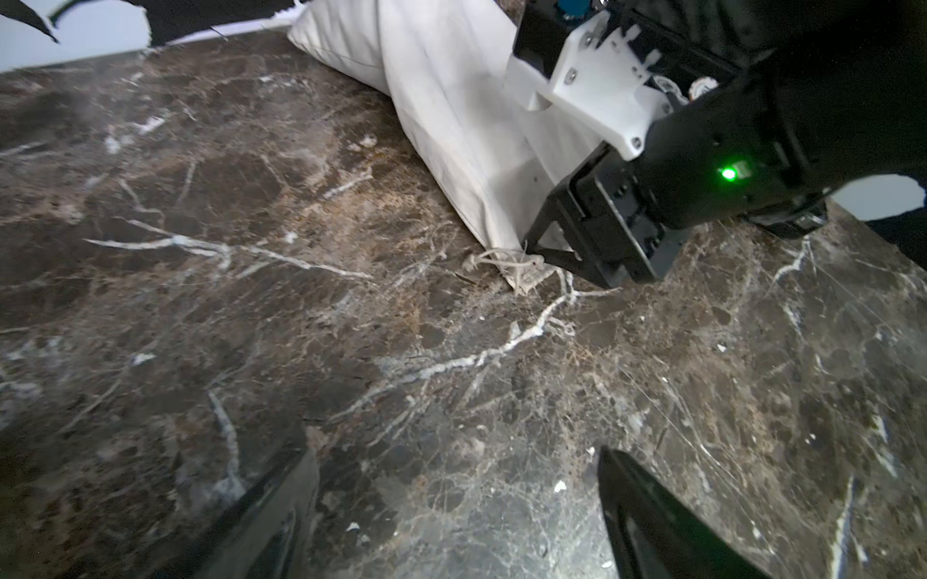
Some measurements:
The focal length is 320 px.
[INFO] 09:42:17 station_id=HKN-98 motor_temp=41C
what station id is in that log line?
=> Station HKN-98
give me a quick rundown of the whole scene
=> A white fabric item that looks like a bag lies on a dark brown marble-look surface with white veins, with a light-coloured cord at its near corner. A black robot arm with a white bracket and a green light reaches in from the upper right, its tip at that corner. Two blurry dark fingers show at the bottom edge.
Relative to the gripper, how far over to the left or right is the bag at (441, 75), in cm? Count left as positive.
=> +1.2
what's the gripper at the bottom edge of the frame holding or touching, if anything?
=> It isn't holding anything, there's only the marble-look surface between its fingers.
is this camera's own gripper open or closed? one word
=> Open
